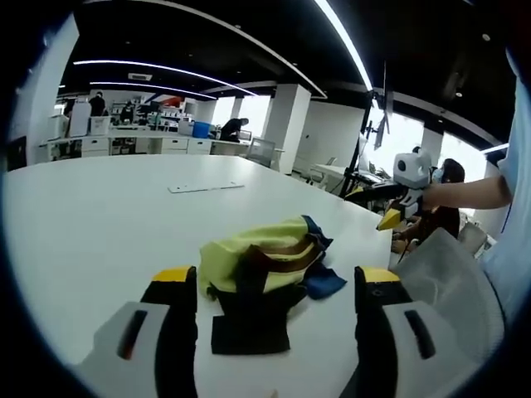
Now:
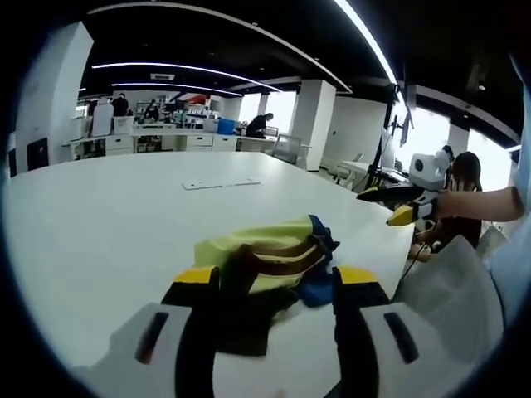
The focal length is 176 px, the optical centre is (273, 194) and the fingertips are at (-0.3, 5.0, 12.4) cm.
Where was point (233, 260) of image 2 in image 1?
[244, 261]
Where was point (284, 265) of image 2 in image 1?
[291, 263]
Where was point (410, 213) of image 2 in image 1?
[398, 216]
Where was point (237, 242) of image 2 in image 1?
[245, 243]
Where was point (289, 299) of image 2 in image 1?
[300, 295]
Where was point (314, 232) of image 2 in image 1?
[310, 231]
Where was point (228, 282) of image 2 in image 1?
[242, 284]
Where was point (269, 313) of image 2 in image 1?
[285, 310]
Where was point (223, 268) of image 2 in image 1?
[234, 268]
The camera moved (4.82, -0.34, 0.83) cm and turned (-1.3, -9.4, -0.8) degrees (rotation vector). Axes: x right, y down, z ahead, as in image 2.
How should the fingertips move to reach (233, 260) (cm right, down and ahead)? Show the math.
Match in image 1: (244, 261)
Lens distortion: small
Corrected for the turn = (244, 261) rotated by (1.3, 9.4, 0.8) degrees = (272, 255)
Shift in x = 272 − 233 = 39 px
Pixels from centre = 272 − 273 = -1 px
Depth = (focal length × move right − pixels from centre × move ahead) ÷ shift = (176 × 4.82 − (-1) × 0.83) ÷ 39 = (848.32 − (-0.83)) ÷ 39 = 849.15 ÷ 39 = 21.8 cm
Right of the camera ≈ -5.4 cm
Down from the camera ≈ 8.8 cm
From the fingertips = (right, down, depth) − fingertips = (-5.4, 8.8, 21.8) − (-0.3, 5.0, 12.4) = (-5.1, 3.8, 9.4) cm
Between the fingers? no
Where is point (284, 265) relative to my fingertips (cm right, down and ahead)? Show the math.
Match in image 1: (291, 263)
Lens distortion: small
Corrected for the turn = (291, 263) rotated by (1.3, 9.4, 0.8) degrees = (320, 261)
Shift in x = 320 − 284 = 36 px
Pixels from centre = 320 − 273 = 47 px
Depth = (focal length × move right − pixels from centre × move ahead) ÷ shift = (176 × 4.82 − 47 × 0.83) ÷ 36 = (848.32 − 39.01) ÷ 36 = 809.31 ÷ 36 = 22.5 cm
Right of the camera ≈ 1.5 cm
Down from the camera ≈ 9.6 cm
From the fingertips = (right, down, depth) − fingertips = (1.5, 9.6, 22.5) − (-0.3, 5.0, 12.4) = (1.8, 4.6, 10.1) cm
Between the fingers? no
